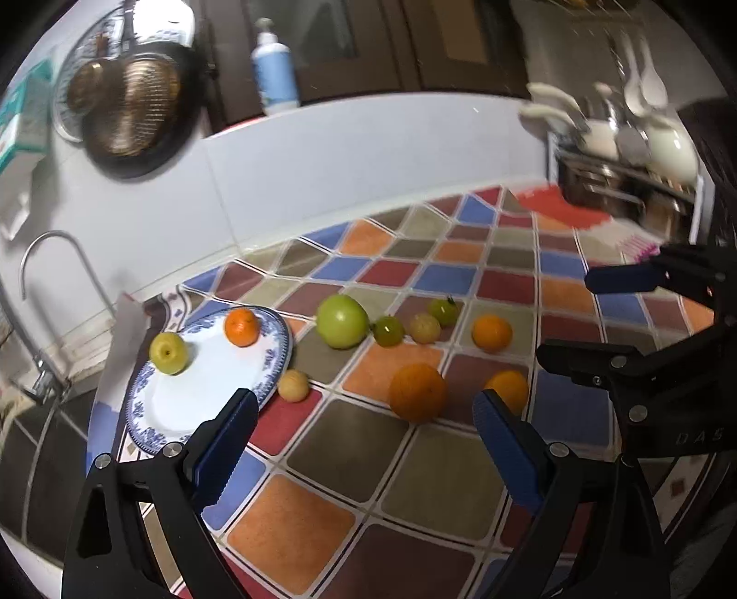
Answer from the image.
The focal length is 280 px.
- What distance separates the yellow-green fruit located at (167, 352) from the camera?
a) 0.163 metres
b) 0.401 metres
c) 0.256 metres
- c
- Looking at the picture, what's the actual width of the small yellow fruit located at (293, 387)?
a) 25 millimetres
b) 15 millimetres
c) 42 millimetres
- a
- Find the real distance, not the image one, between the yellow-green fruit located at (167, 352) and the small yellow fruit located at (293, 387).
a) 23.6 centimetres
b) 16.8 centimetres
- b
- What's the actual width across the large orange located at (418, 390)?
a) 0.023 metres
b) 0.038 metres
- b
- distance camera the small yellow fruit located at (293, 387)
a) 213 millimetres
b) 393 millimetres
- a
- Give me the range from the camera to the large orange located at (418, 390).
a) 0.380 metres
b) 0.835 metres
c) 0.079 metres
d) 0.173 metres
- d
